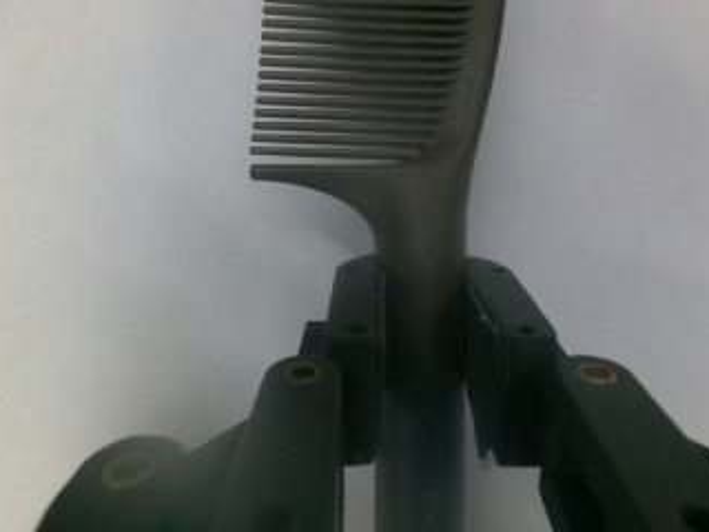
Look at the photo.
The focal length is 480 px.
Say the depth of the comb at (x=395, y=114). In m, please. 0.085
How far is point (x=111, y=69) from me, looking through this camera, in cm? 14.4
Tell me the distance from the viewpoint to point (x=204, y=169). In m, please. 0.140
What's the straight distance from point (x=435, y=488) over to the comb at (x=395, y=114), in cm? 6.8
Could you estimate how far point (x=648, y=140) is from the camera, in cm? 12.7
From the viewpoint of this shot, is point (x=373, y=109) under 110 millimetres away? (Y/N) Y.
